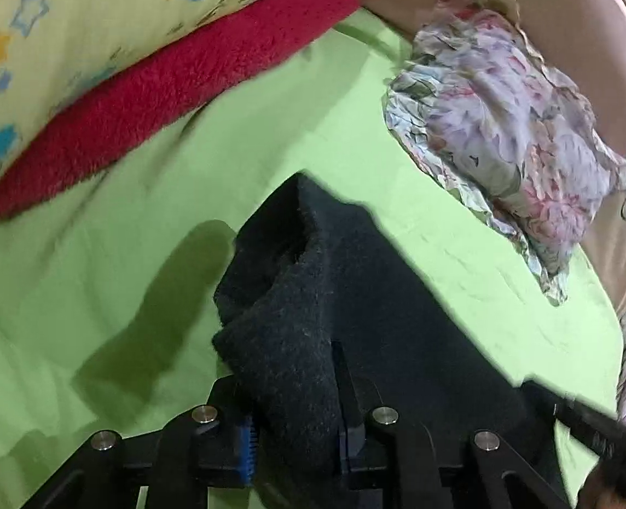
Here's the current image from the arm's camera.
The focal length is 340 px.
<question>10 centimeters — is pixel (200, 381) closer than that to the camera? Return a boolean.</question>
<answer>False</answer>
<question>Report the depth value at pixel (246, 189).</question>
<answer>I'd say 20.0 centimeters.</answer>
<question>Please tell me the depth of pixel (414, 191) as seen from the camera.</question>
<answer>32.2 centimeters, roughly.</answer>
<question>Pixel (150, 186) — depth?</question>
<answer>Estimated at 16.7 centimeters.</answer>
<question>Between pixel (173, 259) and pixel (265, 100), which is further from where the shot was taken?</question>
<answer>The farther one is pixel (265, 100).</answer>
